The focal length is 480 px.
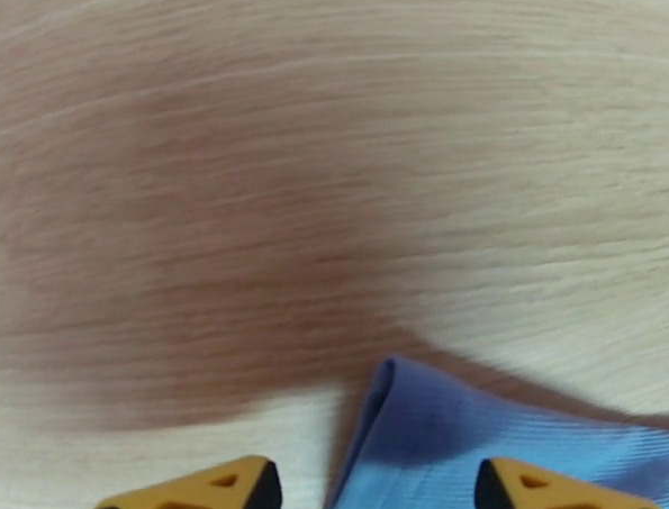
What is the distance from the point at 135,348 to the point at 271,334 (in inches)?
1.31

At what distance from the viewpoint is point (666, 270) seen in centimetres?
12.0

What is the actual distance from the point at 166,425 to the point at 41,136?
76 mm

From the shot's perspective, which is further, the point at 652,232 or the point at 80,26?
the point at 652,232

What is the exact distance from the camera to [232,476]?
8.1 centimetres

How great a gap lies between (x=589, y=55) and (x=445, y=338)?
0.283 feet

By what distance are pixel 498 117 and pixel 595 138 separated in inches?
1.21

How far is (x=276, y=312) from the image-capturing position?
10.6cm

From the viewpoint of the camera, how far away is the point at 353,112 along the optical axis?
10.1 centimetres

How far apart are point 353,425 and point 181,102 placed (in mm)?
86

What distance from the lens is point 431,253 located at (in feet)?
0.35

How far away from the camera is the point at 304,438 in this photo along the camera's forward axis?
0.365 feet

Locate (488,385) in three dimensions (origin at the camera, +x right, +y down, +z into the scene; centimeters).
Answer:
(4.0, 3.5, 11.6)

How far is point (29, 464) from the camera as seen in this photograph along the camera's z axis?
0.10 metres

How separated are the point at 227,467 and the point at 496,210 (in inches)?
3.29

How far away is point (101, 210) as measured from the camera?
0.10 meters

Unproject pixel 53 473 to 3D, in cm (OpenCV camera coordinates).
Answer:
(-8.2, 6.2, 10.4)

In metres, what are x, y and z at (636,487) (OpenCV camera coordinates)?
(0.101, 0.081, 0.120)

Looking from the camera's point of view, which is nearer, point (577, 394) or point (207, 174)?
point (207, 174)

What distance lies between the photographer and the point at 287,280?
10.5 centimetres

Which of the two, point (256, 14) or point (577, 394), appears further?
point (577, 394)
